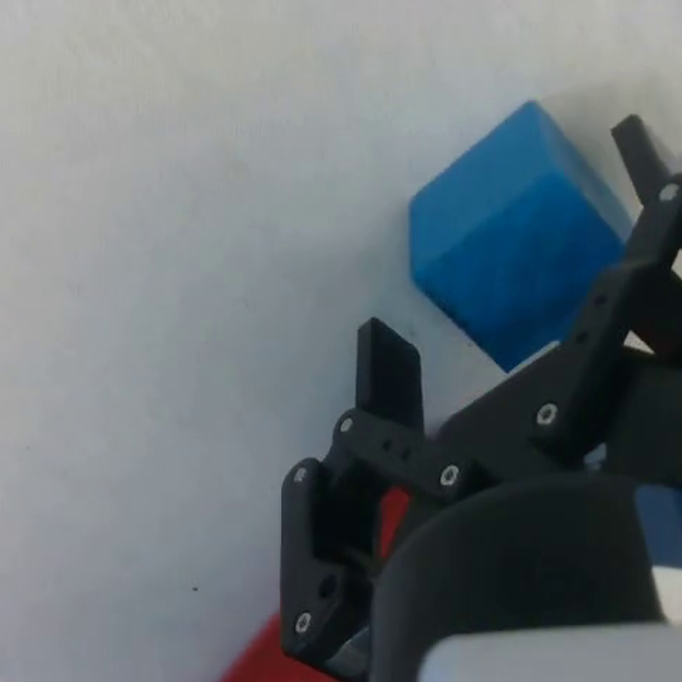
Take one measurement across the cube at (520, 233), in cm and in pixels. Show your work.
Real size ≈ 6.2 cm
Opposite edges: (443, 311), (590, 164)
Apparent size = sqrt((590 - 443)^2 + (311 - 164)^2) = 208 px
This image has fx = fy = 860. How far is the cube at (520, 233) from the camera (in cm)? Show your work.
Depth = focal length * real size / apparent size = 860 * 6.2 / 208 = 25.6 cm
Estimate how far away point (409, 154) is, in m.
0.265
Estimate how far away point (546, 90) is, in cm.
25.2
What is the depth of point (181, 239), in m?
0.286
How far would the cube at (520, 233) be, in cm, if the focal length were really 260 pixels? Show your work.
Depth = focal length * real size / apparent size = 260 * 6.2 / 208 = 7.8 cm
